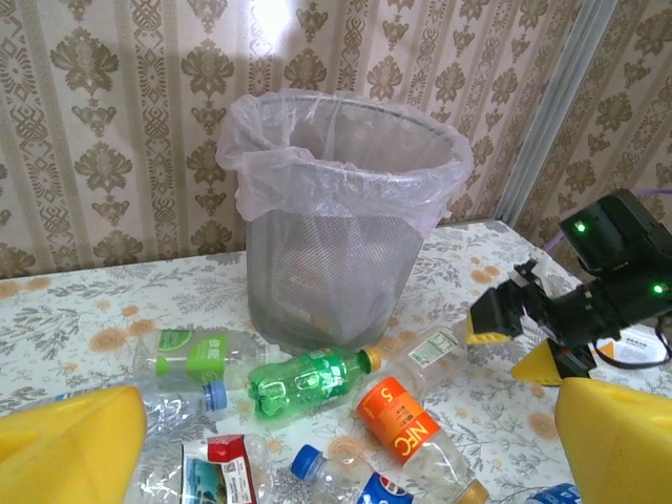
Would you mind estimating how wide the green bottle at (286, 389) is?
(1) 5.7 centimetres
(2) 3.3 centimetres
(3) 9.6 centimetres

1

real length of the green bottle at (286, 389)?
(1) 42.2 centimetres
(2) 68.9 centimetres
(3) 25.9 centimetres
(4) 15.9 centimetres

4

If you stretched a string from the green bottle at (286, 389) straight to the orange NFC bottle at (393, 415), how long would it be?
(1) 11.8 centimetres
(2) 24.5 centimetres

1

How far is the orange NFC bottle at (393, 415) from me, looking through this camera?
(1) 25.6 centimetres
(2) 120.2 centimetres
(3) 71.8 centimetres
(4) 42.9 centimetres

4

